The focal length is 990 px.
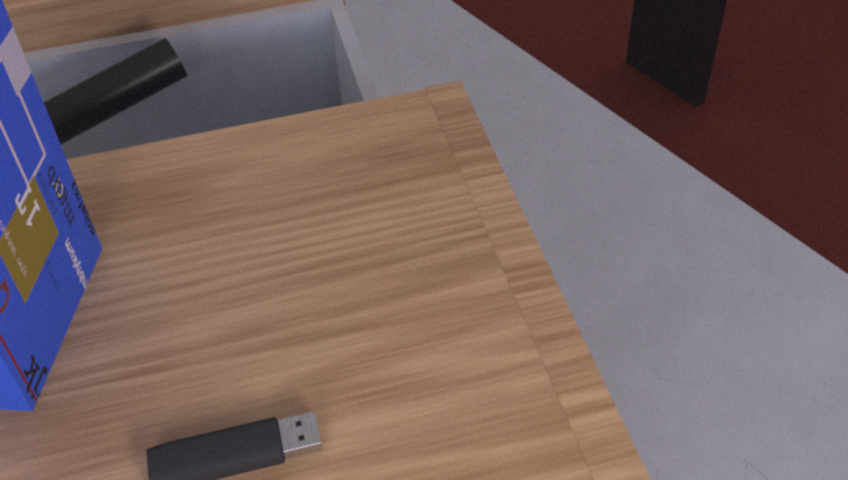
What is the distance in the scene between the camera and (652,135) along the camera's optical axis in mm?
2288

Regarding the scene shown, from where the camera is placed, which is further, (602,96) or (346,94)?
(602,96)

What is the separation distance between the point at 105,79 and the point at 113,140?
102mm

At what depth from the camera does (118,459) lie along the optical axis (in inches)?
12.19

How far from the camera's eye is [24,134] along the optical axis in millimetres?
309

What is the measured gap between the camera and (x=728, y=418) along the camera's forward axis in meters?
0.724

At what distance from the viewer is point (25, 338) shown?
0.315m

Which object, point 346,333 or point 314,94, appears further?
point 314,94

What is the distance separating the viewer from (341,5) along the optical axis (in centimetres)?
55.9

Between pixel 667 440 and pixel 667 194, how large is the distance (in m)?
0.255

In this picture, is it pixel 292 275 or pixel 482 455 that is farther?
pixel 292 275

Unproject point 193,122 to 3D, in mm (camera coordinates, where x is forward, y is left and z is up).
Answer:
(591, 137, 70)

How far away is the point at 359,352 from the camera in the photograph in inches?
13.18

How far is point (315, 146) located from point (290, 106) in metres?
0.202

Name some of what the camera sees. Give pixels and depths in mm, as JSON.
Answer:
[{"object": "plug", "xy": [235, 449], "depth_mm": 300}]

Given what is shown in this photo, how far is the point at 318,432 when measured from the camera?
12.05 inches

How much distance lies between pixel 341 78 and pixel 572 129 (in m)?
0.413

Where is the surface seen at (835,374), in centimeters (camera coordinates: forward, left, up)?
(74.6, -31.0, -10.1)
